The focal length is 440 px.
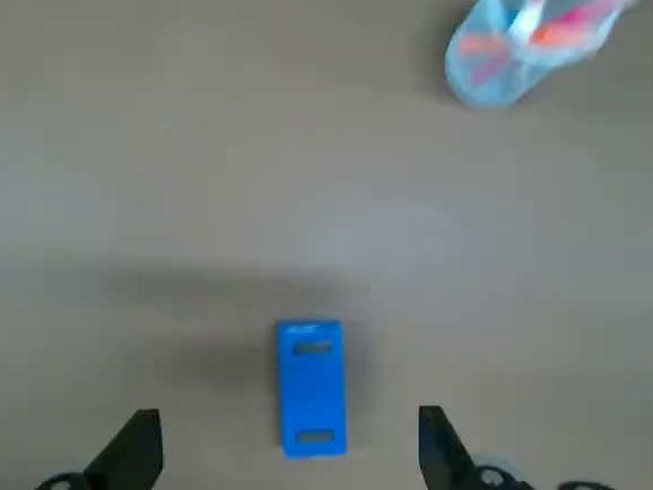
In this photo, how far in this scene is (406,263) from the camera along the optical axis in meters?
0.387

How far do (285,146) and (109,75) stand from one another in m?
0.167

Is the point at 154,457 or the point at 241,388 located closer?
the point at 154,457

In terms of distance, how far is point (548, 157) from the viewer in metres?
0.395

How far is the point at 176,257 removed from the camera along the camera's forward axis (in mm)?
380

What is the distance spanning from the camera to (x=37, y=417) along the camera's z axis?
370 mm

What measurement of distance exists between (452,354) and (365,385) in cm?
8.2

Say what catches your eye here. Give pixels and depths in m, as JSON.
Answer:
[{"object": "eraser", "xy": [313, 385], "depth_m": 0.349}]

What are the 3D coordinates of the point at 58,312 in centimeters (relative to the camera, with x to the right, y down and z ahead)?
(-23.5, 5.9, 37.4)

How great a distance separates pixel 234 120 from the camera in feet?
1.264

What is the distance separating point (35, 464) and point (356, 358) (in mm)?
295

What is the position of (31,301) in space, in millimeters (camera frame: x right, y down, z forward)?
(-259, 50, 374)

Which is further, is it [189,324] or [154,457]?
[189,324]

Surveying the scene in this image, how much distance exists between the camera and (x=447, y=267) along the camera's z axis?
38.9 centimetres

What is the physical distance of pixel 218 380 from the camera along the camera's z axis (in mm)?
377

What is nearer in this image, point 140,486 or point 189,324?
point 140,486

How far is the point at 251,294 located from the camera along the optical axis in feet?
1.250

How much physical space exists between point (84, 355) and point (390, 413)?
10.76 inches
